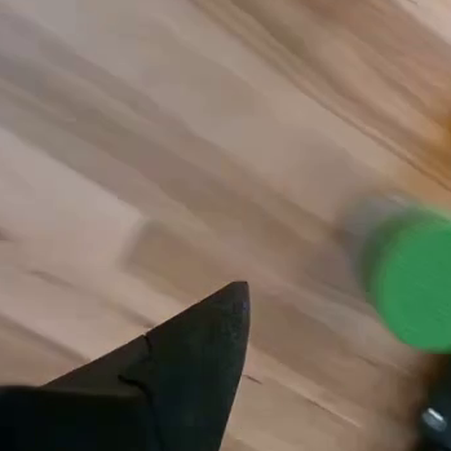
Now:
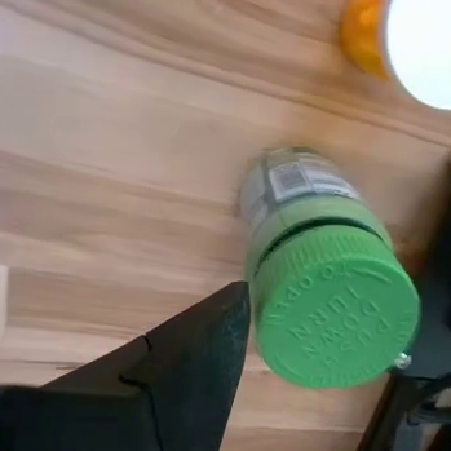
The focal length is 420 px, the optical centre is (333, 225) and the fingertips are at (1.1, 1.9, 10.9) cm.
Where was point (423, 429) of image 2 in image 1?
out of view
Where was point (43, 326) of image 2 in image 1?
[146, 278]
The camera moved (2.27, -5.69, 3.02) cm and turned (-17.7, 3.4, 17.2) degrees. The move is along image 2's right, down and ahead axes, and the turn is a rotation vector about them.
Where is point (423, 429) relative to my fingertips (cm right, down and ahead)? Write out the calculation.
In image 1: out of view, so can't triangulate
Depth ~ 24.9 cm
Right of the camera = (x - centre x) * depth / focal length = (423 - 333) * 24.9 / 420 = 5.3 cm
Down from the camera = (y - centre y) * depth / focal length = (429 - 225) * 24.9 / 420 = 12.1 cm
Offset = (right, down, depth) - fingertips = (5.3, 12.1, 24.9) - (1.1, 1.9, 10.9) = (4.2, 10.2, 14.0) cm
Is that point where the fingertips would close? no
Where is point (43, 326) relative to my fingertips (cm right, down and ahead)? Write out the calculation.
In image 1: (146, 278)
Lens distortion: small
Without the rotation = (146, 278) rotated by (17.7, -3.4, -17.2) degrees = (123, 207)
Disparity in y = 207 - 326 = -119 px
Pixels from centre = 207 - 225 = -18 px
Depth = (focal length * move down - pixels from centre * move ahead) / disparity = (420 * (-5.69) - (-18) * 3.02) / (-119) = (-2389.8 - (-54.36)) / (-119) = -2335.44 / (-119) = 19.6 cm
Right of the camera ~ -13.7 cm
Down from the camera ~ 4.8 cm
Offset = (right, down, depth) - fingertips = (-13.7, 4.8, 19.6) - (1.1, 1.9, 10.9) = (-14.8, 2.9, 8.7) cm
Is that point where the fingertips would close? no
